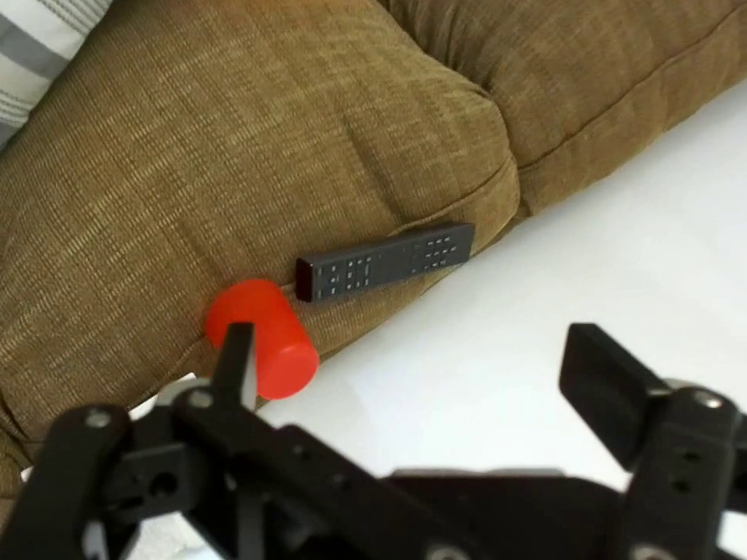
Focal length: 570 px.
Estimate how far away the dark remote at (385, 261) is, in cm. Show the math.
Actual size ≈ 18.5 cm
Opposite edges: (286, 284), (472, 242)
Size in pixels = √((472 − 286)² + (284 − 242)²) = 191 px
Depth = focal length × actual size ÷ size in pixels = 570 × 18.5 ÷ 191 = 55.2 cm
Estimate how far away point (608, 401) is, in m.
0.136
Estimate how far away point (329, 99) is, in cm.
50.9
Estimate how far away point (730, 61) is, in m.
0.644
